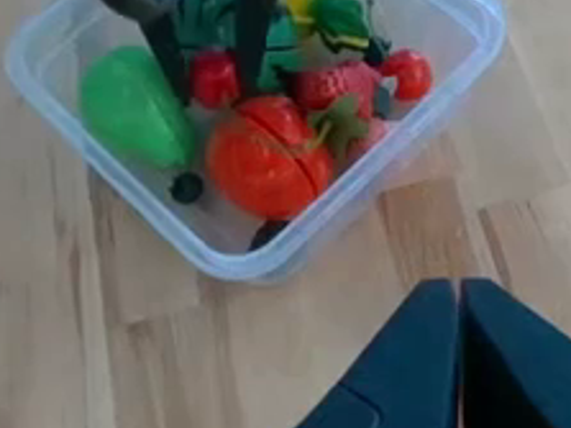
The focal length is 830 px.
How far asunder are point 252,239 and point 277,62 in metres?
0.08

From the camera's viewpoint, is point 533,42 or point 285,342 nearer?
point 285,342

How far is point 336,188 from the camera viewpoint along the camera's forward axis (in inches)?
13.37

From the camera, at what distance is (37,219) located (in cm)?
41.4

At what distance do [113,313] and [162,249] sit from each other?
0.117 feet

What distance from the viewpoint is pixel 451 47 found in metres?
0.42

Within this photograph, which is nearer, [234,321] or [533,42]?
[234,321]

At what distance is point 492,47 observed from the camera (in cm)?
38.5

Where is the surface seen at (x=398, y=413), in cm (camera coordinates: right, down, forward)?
(1.0, 1.7, 7.0)

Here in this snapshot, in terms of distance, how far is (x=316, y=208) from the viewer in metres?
0.34

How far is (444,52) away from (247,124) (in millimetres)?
122

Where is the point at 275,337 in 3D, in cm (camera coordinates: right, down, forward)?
(-0.3, 5.3, 37.2)

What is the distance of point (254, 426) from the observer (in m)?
0.36

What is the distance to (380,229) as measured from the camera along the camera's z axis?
38.6cm

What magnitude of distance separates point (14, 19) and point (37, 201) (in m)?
0.12

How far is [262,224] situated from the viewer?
37.8 centimetres

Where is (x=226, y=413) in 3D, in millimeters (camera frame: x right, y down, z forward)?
(-23, 83, 361)

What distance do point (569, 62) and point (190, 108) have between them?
18.9 cm

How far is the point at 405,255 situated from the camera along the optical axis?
0.38 metres

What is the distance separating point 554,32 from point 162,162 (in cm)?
20.7
